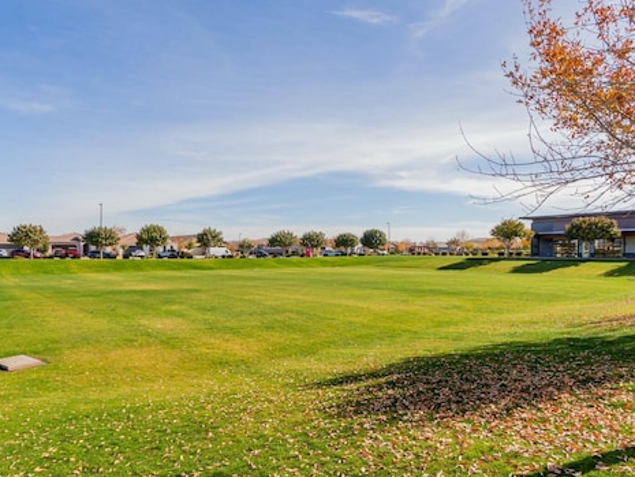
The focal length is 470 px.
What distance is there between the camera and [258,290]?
42.8 metres

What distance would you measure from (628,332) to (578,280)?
42666 millimetres

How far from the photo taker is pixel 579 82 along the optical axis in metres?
8.59

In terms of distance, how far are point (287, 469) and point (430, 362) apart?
355 inches

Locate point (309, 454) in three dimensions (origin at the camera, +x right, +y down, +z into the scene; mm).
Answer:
(-161, 3904, 8286)

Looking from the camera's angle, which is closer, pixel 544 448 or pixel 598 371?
pixel 544 448

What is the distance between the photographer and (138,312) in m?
28.7

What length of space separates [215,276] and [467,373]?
5298 cm

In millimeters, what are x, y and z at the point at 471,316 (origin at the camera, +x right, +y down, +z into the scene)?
(9061, 4652, 28274)

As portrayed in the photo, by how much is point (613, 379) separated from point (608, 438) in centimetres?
411

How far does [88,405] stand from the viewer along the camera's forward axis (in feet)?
39.0

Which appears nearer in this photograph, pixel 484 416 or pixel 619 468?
pixel 619 468

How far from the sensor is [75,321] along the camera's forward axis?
985 inches

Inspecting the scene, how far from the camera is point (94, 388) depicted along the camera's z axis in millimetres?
13791

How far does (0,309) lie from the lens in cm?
2890

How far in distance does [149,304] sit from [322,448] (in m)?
26.9

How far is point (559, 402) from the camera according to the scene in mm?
10406

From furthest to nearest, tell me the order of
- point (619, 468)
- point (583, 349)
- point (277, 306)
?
point (277, 306), point (583, 349), point (619, 468)

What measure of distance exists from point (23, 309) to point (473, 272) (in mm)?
64832

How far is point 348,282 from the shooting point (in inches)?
2109

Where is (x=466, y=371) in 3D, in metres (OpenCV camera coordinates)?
(4.38, 3.95, 14.08)

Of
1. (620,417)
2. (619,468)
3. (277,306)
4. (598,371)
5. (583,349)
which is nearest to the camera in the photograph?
(619,468)

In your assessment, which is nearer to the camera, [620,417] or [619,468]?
[619,468]
